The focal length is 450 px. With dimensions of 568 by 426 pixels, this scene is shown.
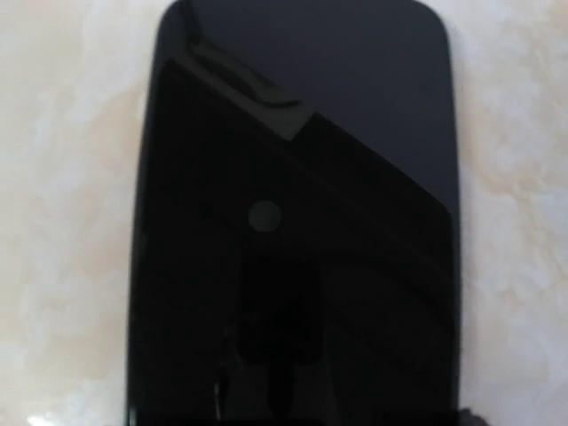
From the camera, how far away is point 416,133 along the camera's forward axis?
9.9cm

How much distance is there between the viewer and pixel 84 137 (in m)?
0.107

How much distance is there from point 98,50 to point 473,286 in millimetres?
112

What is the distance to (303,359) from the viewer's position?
0.092 metres

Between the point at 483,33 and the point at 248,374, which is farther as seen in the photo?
the point at 483,33

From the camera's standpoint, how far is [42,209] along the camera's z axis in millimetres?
105

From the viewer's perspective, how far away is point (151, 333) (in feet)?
0.307

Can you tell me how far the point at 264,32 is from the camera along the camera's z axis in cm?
10.4

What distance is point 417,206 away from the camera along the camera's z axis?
96 mm

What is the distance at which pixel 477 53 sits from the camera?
111 millimetres

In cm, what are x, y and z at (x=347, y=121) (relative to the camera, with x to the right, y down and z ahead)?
(1.5, -2.1, 10.0)

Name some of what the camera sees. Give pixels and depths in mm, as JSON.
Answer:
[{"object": "glossy black round-cornered phone", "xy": [292, 222], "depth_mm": 96}, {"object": "mottled stone-patterned table", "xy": [62, 177], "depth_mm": 106}]

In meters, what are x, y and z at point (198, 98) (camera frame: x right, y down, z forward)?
(-0.019, -0.027, 0.102)

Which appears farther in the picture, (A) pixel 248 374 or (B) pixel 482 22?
(B) pixel 482 22

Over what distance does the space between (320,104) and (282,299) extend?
0.144 ft

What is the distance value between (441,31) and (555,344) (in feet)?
0.271
